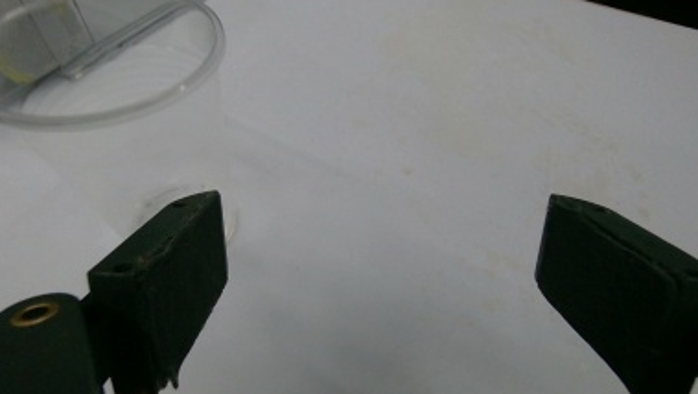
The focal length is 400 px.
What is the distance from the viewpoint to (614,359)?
0.227 ft

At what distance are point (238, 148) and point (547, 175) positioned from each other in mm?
172

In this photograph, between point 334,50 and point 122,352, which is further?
point 334,50

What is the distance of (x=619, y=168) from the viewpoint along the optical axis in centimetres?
22.9

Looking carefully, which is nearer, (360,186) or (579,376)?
(579,376)

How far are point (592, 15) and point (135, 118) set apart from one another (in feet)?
1.25

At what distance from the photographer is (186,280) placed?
0.236 feet

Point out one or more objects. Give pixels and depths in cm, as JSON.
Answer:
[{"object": "cup", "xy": [96, 98], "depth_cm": 14.6}]

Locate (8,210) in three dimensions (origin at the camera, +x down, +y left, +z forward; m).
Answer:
(0.007, 0.161, 0.187)

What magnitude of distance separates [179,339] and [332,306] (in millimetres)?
104

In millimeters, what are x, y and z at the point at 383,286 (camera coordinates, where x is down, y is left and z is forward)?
(39, -15, 175)

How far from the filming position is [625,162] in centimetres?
23.2

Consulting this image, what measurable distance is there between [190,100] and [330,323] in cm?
10.1

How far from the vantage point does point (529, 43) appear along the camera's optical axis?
306 mm

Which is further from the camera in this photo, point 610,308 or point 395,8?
point 395,8

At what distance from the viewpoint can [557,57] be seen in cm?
29.7

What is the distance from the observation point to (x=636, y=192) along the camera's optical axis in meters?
0.22

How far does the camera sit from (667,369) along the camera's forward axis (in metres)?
0.06
